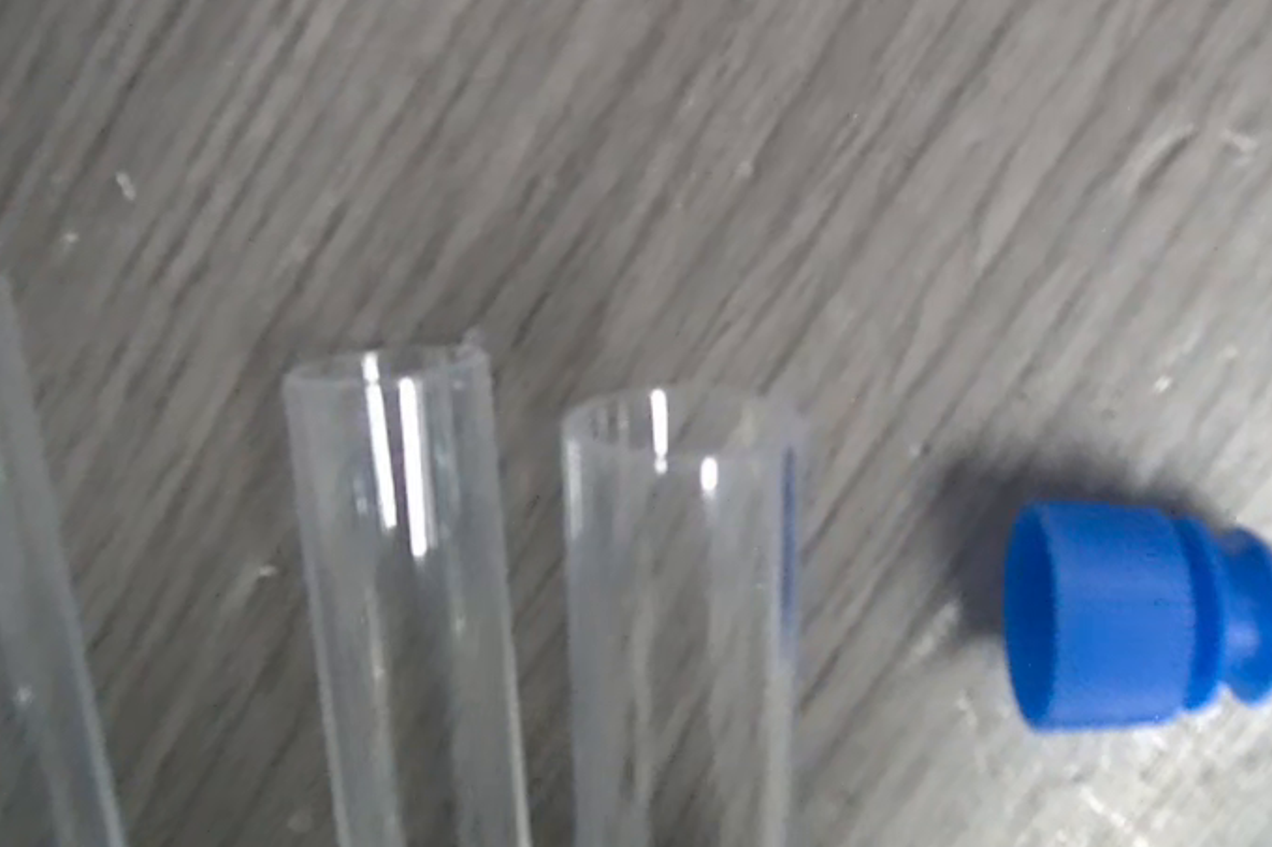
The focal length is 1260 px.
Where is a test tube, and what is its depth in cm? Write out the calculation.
Position in the image: (388, 416)
Edge pixels: (336, 821), (524, 798)
Size in pixels = √((524 - 336)² + (821 - 798)²) = 189 px
Actual size ≈ 1.6 cm
Distance from the camera = focal length × actual size / size in pixels = 1260 × 1.6 / 189 = 10.7 cm
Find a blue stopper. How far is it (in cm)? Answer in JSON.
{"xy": [1147, 610], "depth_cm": 9.1}
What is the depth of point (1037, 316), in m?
0.101
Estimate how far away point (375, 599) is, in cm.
10.5
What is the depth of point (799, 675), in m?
0.105
